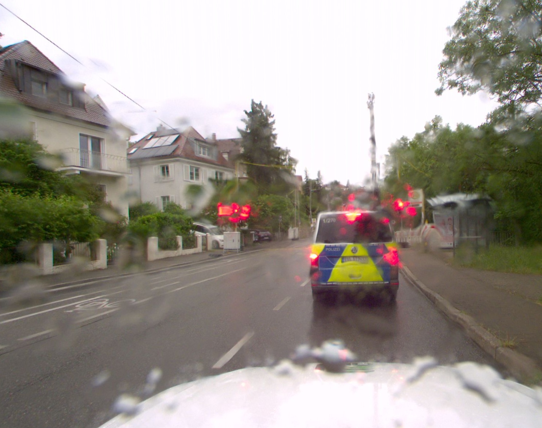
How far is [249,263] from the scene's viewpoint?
16331mm

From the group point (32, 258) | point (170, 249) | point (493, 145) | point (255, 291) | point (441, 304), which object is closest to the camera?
point (441, 304)

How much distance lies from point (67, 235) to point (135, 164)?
26098 millimetres

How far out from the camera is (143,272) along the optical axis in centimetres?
1411

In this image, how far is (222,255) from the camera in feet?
69.2

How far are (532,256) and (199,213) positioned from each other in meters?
25.2

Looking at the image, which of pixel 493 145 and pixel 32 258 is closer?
pixel 493 145

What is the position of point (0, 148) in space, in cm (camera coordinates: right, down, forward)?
(-1059, -257, 1687)

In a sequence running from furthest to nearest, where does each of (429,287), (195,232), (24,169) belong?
1. (195,232)
2. (24,169)
3. (429,287)

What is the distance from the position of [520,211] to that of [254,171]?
117 ft

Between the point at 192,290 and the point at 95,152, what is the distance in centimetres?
1762

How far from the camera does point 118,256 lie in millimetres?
20961

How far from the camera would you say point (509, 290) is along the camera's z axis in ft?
22.2

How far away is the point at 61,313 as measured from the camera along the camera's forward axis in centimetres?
748

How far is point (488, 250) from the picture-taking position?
12.1 m

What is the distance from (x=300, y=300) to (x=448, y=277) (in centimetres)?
494

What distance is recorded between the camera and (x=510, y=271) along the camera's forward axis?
933cm

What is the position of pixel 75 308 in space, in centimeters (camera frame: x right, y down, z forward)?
(-378, 189, 793)

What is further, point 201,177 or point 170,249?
point 201,177

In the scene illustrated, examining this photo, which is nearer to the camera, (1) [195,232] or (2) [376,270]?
(2) [376,270]

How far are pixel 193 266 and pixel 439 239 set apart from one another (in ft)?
40.6

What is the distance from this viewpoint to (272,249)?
88.1 feet

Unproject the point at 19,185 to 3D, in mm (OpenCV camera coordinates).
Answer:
(-9734, -1055, 16488)
